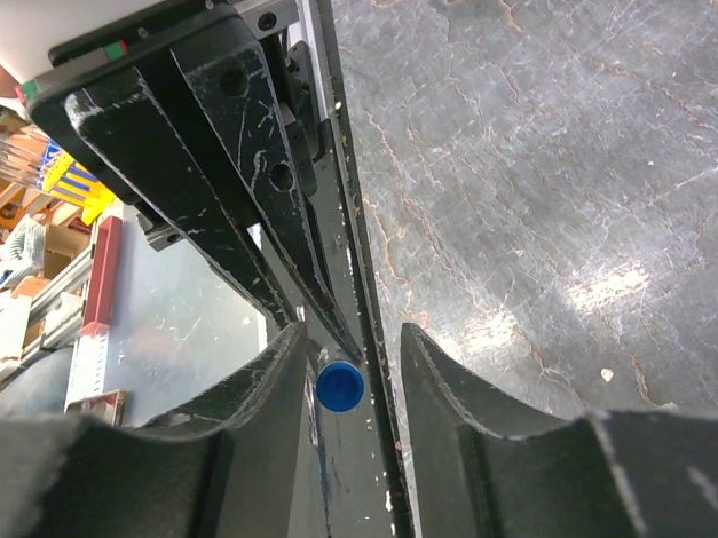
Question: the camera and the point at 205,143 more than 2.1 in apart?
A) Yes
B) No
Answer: A

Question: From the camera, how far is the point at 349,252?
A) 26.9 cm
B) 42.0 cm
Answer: B

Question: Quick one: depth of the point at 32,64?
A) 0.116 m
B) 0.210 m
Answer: A

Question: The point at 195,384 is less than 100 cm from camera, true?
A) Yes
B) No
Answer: A

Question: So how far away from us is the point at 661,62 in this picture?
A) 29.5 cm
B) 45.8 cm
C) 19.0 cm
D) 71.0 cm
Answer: A

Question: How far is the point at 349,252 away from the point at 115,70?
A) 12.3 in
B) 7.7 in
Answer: A

